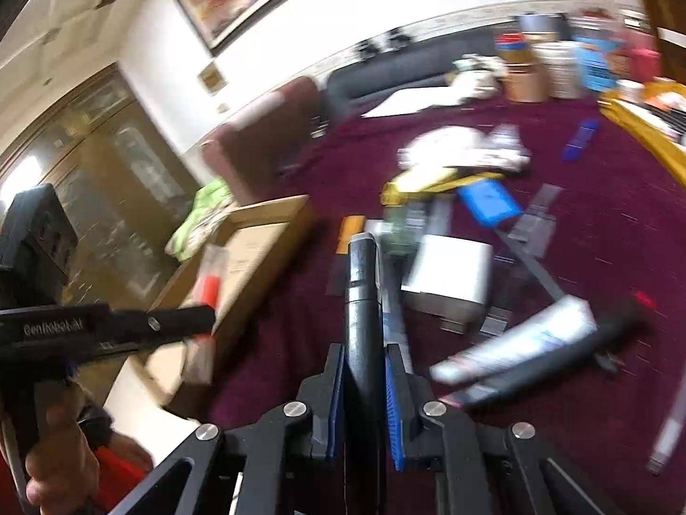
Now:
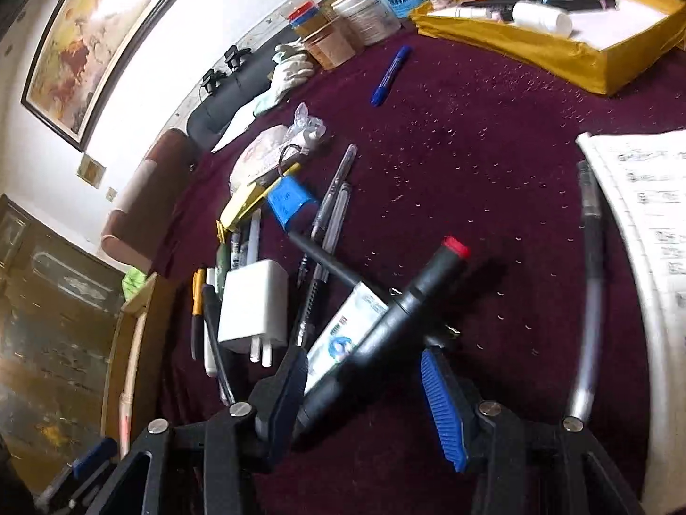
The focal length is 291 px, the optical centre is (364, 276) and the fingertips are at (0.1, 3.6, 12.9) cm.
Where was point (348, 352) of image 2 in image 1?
[557, 345]
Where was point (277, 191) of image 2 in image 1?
[478, 187]
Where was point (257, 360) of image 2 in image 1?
[447, 321]
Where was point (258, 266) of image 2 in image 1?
[469, 244]
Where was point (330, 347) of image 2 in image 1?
[536, 336]
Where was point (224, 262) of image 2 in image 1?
[399, 222]
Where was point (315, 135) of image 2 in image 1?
[525, 160]
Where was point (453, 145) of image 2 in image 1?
[626, 226]
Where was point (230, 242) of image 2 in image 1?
[406, 208]
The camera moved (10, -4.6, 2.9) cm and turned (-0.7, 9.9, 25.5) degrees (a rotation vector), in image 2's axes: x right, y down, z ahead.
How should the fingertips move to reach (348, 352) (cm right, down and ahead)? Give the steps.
Same point in image 1: (557, 345)
Lens distortion: too large to triangulate
Depth by eye ~ 13.4 cm
Right of the camera = (x - centre x) * depth / focal length = (348 - 364) * 13.4 / 291 = -0.7 cm
Down from the camera = (y - centre y) * depth / focal length = (352 - 276) * 13.4 / 291 = 3.5 cm
Offset = (right, down, depth) - fingertips = (-0.7, 3.5, 13.4) - (0.1, 3.6, 12.9) = (-0.8, -0.1, 0.5) cm
Would closing now pinch that exact spot? yes
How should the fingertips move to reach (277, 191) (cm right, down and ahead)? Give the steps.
Same point in image 1: (478, 187)
Lens distortion: too large to triangulate
Depth by eye ~ 25.2 cm
Right of the camera ~ -8.0 cm
Down from the camera ~ -7.8 cm
Offset = (right, down, depth) - fingertips = (-8.0, -7.8, 25.2) - (0.1, 3.6, 12.9) = (-8.1, -11.4, 12.3) cm
Would closing now pinch that exact spot? no
